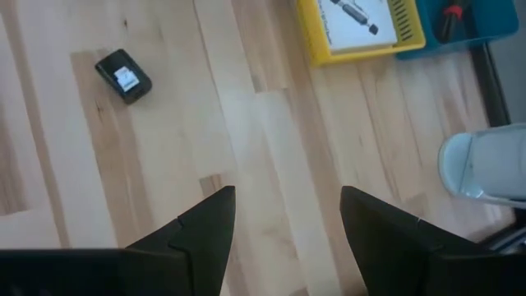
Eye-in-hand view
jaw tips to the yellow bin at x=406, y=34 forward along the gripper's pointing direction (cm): 28.6
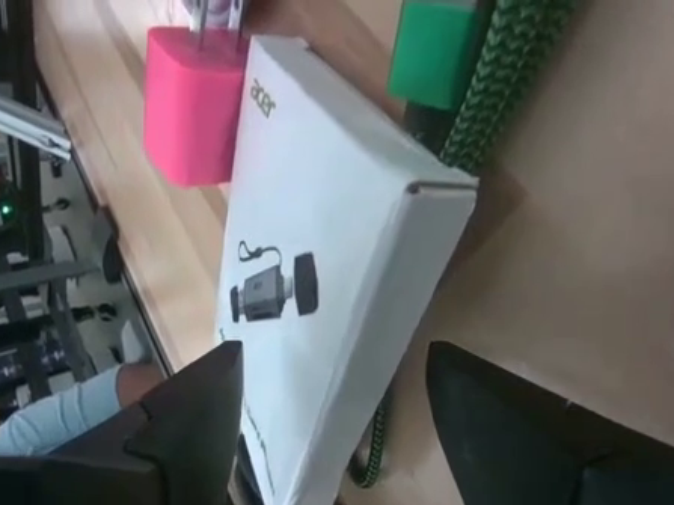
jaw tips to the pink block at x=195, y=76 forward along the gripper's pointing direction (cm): 4.9
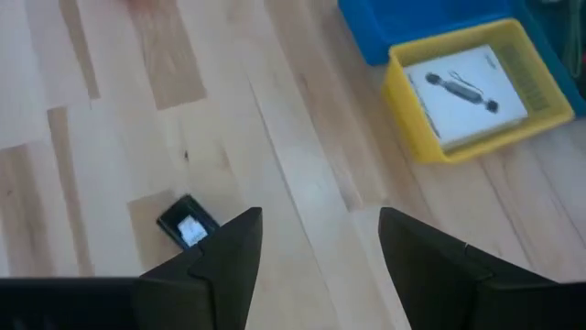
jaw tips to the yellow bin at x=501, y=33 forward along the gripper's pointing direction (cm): 23.0
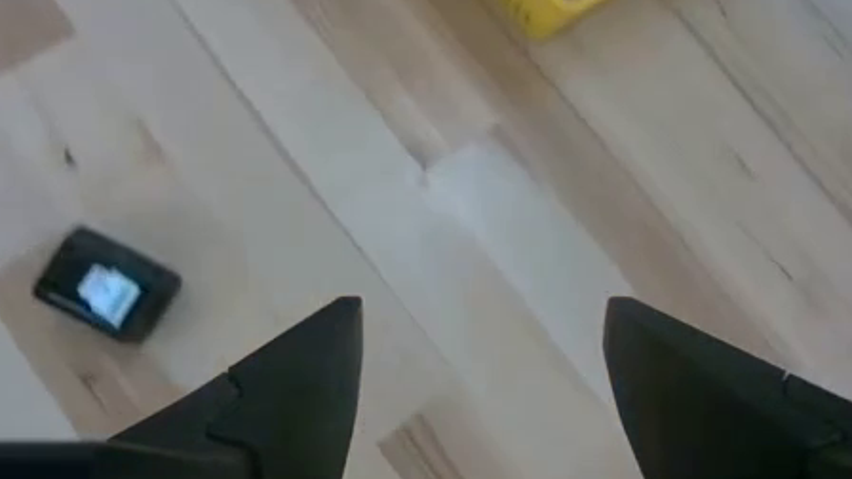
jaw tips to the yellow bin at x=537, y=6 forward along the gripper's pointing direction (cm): 18.2
